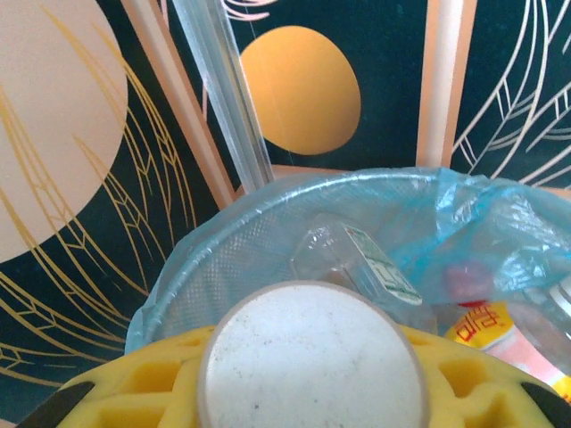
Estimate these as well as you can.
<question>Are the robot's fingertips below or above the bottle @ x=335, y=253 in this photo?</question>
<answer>Below.</answer>
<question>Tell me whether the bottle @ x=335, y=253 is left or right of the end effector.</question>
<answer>Right.</answer>
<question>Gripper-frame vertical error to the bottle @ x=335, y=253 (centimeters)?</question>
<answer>6.0 cm down.</answer>
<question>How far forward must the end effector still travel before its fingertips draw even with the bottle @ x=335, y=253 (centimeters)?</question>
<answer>13.9 cm.</answer>
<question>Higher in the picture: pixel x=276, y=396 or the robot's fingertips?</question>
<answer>The robot's fingertips.</answer>
